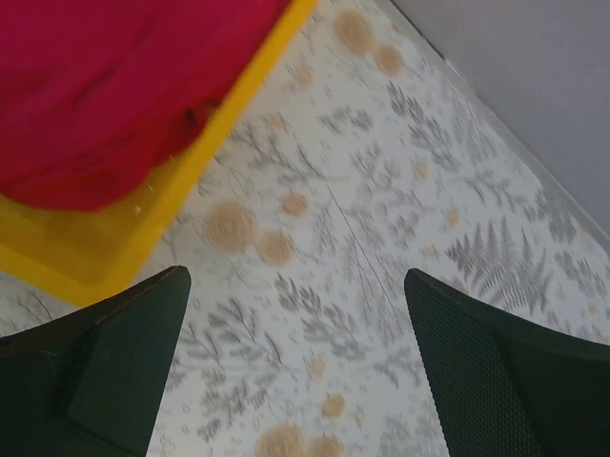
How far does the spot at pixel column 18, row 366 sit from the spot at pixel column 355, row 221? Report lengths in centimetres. 28.1 centimetres
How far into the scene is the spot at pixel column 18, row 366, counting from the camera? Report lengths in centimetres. 6.0 centimetres
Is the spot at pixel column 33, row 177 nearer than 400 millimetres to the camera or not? yes
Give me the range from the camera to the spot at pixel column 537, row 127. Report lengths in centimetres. 39.2 centimetres
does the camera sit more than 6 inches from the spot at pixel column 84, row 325 no
